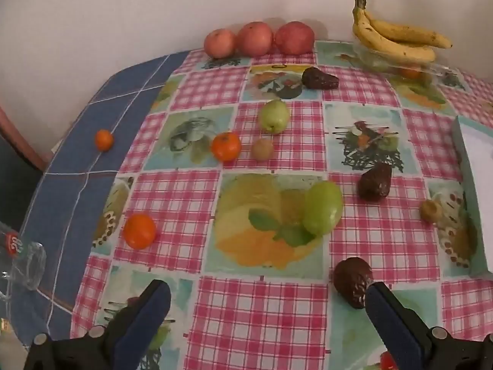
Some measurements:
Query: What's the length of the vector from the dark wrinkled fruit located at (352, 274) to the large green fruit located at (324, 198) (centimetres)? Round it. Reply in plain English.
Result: Measured in 3D, the distance from the dark wrinkled fruit located at (352, 274) to the large green fruit located at (324, 198) is 8 cm.
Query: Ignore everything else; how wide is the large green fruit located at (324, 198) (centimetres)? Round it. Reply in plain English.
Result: The large green fruit located at (324, 198) has a width of 4 cm.
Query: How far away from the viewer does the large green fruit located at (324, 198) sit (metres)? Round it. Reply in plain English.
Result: The large green fruit located at (324, 198) lies at roughly 0.23 m from the camera.
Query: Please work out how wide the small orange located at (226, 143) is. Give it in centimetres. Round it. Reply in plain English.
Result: A grasp on the small orange located at (226, 143) requires a jaw opening of about 4 cm.
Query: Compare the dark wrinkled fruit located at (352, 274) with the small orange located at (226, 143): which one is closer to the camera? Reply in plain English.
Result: Of the dark wrinkled fruit located at (352, 274) and the small orange located at (226, 143), the shallower in depth is the dark wrinkled fruit.
